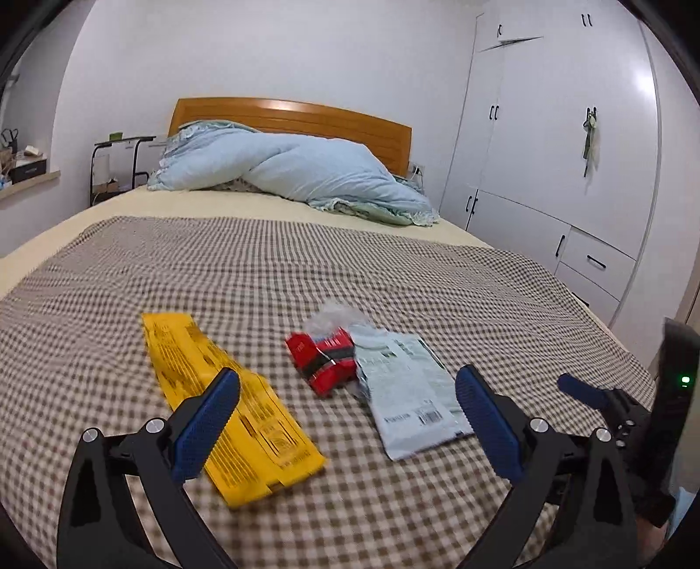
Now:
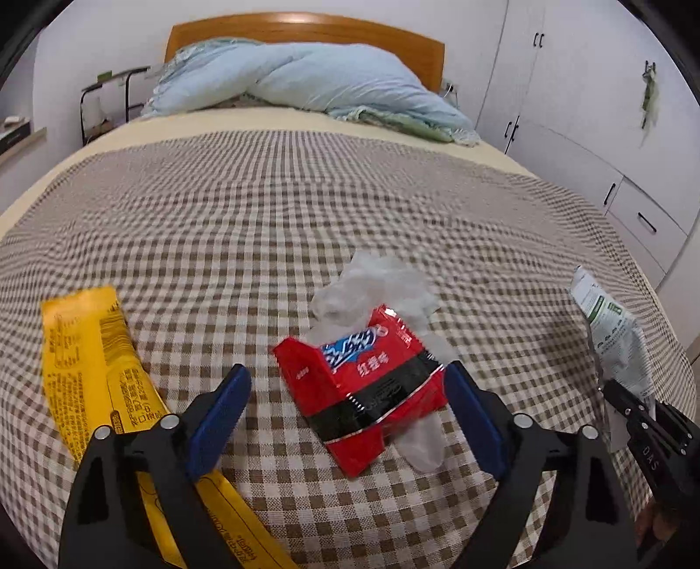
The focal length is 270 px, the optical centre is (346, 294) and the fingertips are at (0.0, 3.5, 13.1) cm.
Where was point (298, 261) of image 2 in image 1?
[293, 310]
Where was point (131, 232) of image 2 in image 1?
[178, 283]
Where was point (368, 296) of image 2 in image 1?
[332, 323]
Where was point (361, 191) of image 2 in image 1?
[332, 270]
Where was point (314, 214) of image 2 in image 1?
[301, 285]
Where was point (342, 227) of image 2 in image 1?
[319, 293]
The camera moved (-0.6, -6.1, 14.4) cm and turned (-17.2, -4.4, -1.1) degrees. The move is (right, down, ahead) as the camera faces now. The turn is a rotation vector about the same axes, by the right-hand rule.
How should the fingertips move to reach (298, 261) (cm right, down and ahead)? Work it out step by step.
Match in image 1: (293, 310)
Lens distortion: small
Corrected for the turn = (293, 310) rotated by (17.2, 4.4, 1.1) degrees = (314, 227)
Disparity in y = 227 - 261 = -34 px
Pixels from centre = 227 - 294 = -67 px
Depth = (focal length * move down - pixels from centre * move ahead) / disparity = (270 * (-6.1) - (-67) * 14.4) / (-34) = (-1647 - (-964.8)) / (-34) = -682.2 / (-34) = 20.1 cm
Right of the camera = (x - centre x) * depth / focal length = (298 - 346) * 20.1 / 270 = -3.6 cm
Down from the camera = (y - centre y) * depth / focal length = (261 - 294) * 20.1 / 270 = -2.5 cm
Offset = (right, down, depth) - fingertips = (-3.6, -2.5, 20.1) - (0.0, 3.5, 13.1) = (-3.6, -6.0, 7.0) cm
Would closing now pinch that exact spot? no
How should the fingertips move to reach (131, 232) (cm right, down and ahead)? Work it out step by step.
Match in image 1: (178, 283)
Lens distortion: too large to triangulate
Depth ≈ 18.9 cm
Right of the camera ≈ -20.4 cm
Down from the camera ≈ -5.8 cm
Offset = (right, down, depth) - fingertips = (-20.4, -5.8, 18.9) - (0.0, 3.5, 13.1) = (-20.4, -9.3, 5.8) cm
Would closing now pinch that exact spot? no
